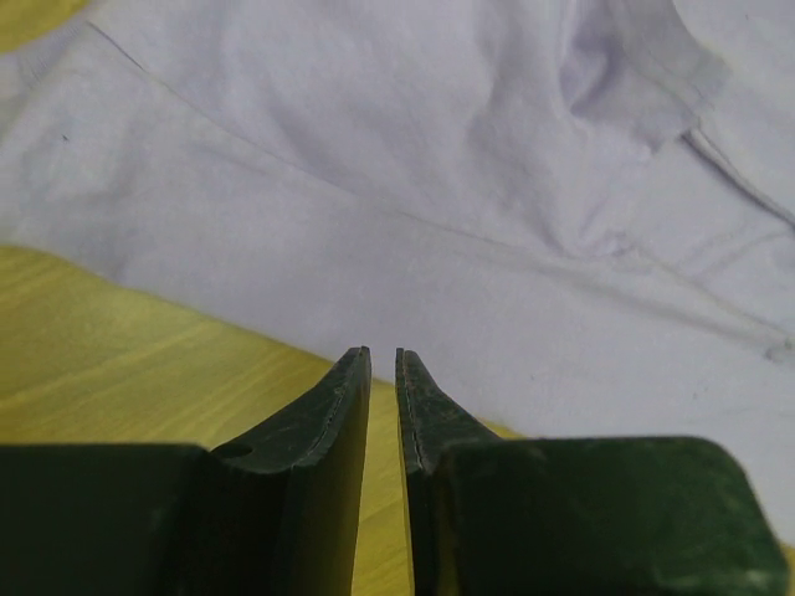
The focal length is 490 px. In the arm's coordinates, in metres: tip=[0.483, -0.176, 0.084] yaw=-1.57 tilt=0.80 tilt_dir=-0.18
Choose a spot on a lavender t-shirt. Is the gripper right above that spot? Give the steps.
Lavender t-shirt: pixel (435, 162)
Where the gripper would land: (360, 326)
Offset right in the picture ≈ 0.032 m
Offset up in the picture ≈ 0.070 m
Picture right, in the arm's axes = (cos(yaw), sin(yaw)) = (cos(-1.57), sin(-1.57)) = (0.001, -1.000)
Picture up, in the arm's axes = (-sin(yaw), cos(yaw)) = (1.000, 0.001)
Move = offset right · picture right + offset up · picture up = 0.032 · (0.001, -1.000) + 0.070 · (1.000, 0.001) = (0.070, -0.032) m
Goal = tip + move = (0.483, -0.176) + (0.070, -0.032) = (0.553, -0.208) m
Length of the move = √(0.070² + (-0.032)²) = 0.077 m
Lined up (within 0.02 m)? 0.077 ≥ 0.02, so no
